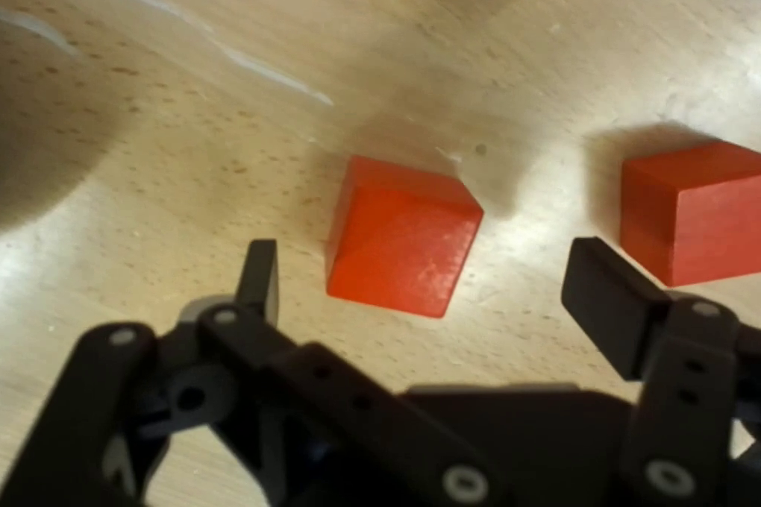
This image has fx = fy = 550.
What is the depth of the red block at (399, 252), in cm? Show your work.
True size ≈ 4.3 cm
Opposite edges: (387, 308), (419, 169)
Size in the image = √((419 - 387)² + (308 - 169)²) = 143 px
Distance = focal length · true size / size in the image = 550 · 4.3 / 143 = 16.5 cm
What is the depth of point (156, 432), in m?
0.110
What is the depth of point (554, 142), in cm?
17.1
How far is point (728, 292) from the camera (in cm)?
19.6
